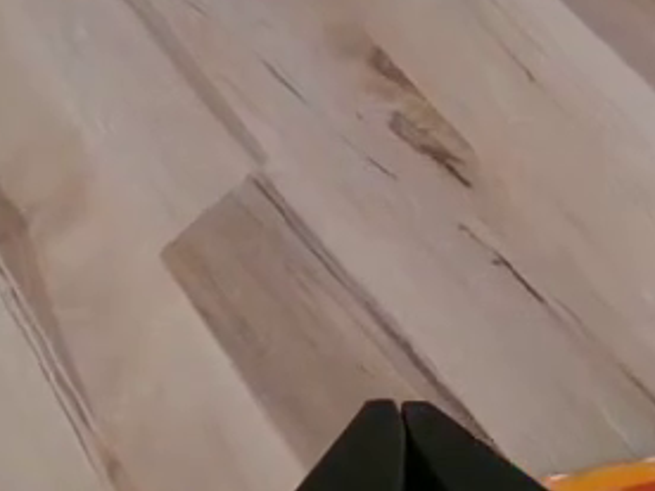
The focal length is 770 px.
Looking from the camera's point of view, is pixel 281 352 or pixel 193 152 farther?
pixel 193 152

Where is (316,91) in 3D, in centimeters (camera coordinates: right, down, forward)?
(-0.3, -4.4, 22.6)

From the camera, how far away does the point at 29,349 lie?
234 millimetres

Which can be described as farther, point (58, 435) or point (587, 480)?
point (58, 435)

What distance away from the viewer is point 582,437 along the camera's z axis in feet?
0.592

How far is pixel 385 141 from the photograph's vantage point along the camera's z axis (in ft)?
0.708

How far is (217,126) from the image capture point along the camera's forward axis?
0.233 m

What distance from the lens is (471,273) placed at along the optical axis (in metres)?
0.199

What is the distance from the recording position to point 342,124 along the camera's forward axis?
22.1cm

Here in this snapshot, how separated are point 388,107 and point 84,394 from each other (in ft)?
0.398

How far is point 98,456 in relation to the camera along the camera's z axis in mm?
218

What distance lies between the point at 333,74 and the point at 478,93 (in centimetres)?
4.3

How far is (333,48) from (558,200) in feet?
0.262

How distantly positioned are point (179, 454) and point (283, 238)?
6.7 centimetres

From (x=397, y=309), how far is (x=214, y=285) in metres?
0.054

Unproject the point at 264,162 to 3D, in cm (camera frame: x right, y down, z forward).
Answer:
(-1.8, -2.4, 22.5)

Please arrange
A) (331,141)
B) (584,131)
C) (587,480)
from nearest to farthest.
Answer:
(587,480) < (584,131) < (331,141)

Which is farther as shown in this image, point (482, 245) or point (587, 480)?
point (482, 245)

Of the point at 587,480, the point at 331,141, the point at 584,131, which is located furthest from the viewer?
the point at 331,141

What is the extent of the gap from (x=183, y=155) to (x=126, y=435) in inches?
3.32

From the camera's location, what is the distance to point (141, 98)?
245 millimetres

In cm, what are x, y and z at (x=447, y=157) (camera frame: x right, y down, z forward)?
(3.2, -2.3, 20.9)

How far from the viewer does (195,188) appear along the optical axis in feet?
0.756
